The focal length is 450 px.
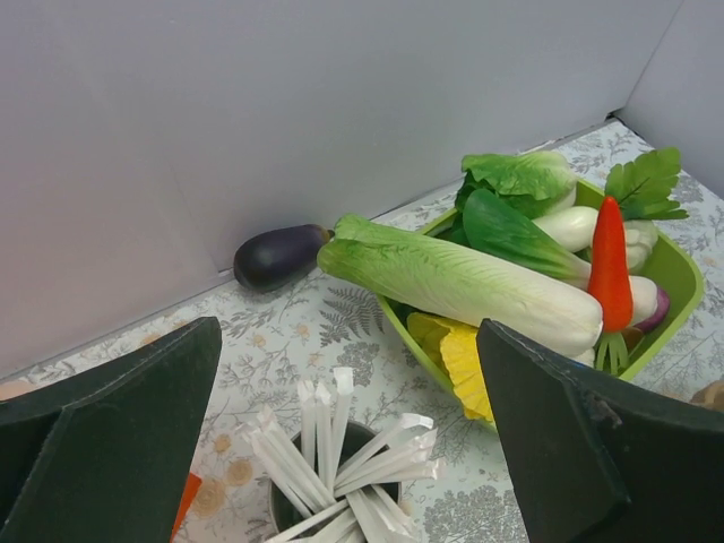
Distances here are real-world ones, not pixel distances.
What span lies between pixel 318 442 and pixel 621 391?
31.7cm

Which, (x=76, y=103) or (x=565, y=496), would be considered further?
(x=76, y=103)

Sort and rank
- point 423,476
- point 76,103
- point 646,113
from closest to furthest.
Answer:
point 423,476
point 76,103
point 646,113

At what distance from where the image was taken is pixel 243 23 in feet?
1.291

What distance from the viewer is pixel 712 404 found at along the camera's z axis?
45.5cm

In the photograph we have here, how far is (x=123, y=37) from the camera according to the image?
1.171 feet

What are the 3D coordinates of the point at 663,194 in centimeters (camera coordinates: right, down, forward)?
(34.7, -9.1, 49.0)

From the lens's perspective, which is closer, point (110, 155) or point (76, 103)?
point (76, 103)

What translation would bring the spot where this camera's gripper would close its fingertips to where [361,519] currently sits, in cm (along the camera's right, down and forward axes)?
(0.8, 17.3, 19.5)

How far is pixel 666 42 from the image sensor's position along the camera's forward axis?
2.357 ft

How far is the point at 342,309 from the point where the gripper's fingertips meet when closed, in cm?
45.4

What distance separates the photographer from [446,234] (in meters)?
0.561

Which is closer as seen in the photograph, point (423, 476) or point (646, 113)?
point (423, 476)

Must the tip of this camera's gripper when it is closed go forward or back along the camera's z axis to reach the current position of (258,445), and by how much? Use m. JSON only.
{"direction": "forward", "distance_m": 0.171}

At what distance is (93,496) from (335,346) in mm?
499

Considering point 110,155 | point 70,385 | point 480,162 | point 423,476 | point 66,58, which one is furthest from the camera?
point 480,162

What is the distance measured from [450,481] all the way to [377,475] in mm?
172

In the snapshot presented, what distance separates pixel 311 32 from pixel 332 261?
0.233 m

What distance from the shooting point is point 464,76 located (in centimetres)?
57.4

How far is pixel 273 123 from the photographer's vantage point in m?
0.488

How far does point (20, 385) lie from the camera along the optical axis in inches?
21.11

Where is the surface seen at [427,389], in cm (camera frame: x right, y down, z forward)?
(9.0, 13.9, 53.9)

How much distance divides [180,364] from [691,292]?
60.3 centimetres

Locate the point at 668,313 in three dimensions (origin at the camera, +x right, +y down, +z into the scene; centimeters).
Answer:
(37.7, 4.6, 52.5)

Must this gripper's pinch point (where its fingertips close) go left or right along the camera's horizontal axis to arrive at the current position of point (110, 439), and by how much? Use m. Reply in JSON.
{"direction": "left", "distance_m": 0.044}

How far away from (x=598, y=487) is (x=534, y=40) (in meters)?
0.649

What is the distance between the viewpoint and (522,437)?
0.371ft
